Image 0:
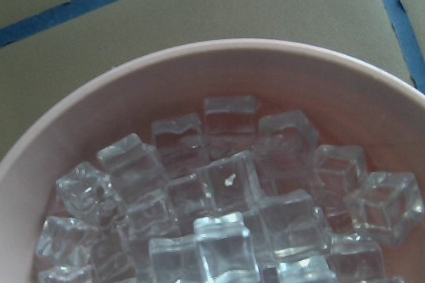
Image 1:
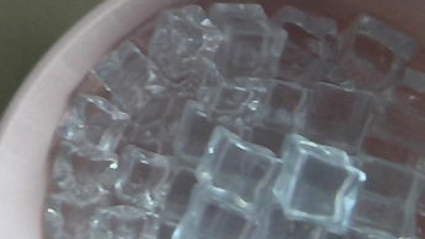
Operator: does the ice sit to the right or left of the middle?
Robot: right
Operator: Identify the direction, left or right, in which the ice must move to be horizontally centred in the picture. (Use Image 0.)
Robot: left
